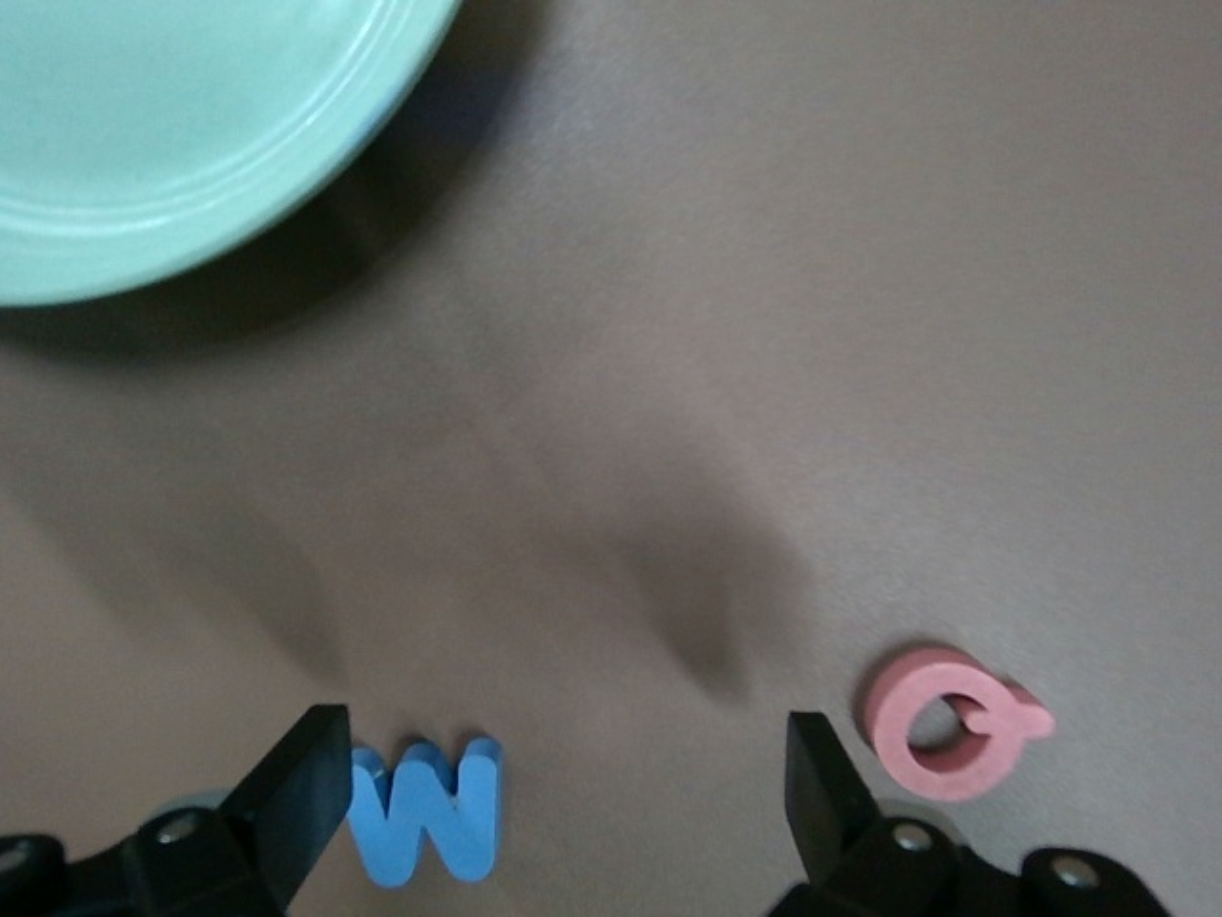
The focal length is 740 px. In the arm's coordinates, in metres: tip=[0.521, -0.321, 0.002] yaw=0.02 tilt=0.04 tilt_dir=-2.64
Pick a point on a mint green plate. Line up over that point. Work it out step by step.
Mint green plate: pixel (167, 125)
Where the gripper would land: (574, 727)
Offset right in the picture ≈ -0.080 m
Offset up in the picture ≈ 0.135 m
Picture right, in the arm's axes = (cos(yaw), sin(yaw)) = (cos(0.02), sin(0.02)) = (1.000, 0.020)
Picture up, in the arm's axes = (-sin(yaw), cos(yaw)) = (-0.020, 1.000)
Move = offset right · picture right + offset up · picture up = -0.080 · (1.000, 0.020) + 0.135 · (-0.020, 1.000) = (-0.083, 0.133) m
Goal = tip + move = (0.521, -0.321) + (-0.083, 0.133) = (0.438, -0.188) m
Distance to move = √((-0.083)² + 0.133²) = 0.157 m
Lined up before moving (within 0.02 m)? 0.157 ≥ 0.02, so no
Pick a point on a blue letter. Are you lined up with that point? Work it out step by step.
Blue letter: pixel (461, 812)
Where the gripper would land: (574, 727)
Offset right in the picture ≈ -0.026 m
Offset up in the picture ≈ -0.018 m
Picture right, in the arm's axes = (cos(yaw), sin(yaw)) = (cos(0.02), sin(0.02)) = (1.000, 0.020)
Picture up, in the arm's axes = (-sin(yaw), cos(yaw)) = (-0.020, 1.000)
Move = offset right · picture right + offset up · picture up = -0.026 · (1.000, 0.020) + (-0.018) · (-0.020, 1.000) = (-0.026, -0.019) m
Goal = tip + move = (0.521, -0.321) + (-0.026, -0.019) = (0.495, -0.340) m
Distance to move = √((-0.026)² + (-0.019)²) = 0.032 m
Lined up (within 0.02 m)? 0.032 ≥ 0.02, so no
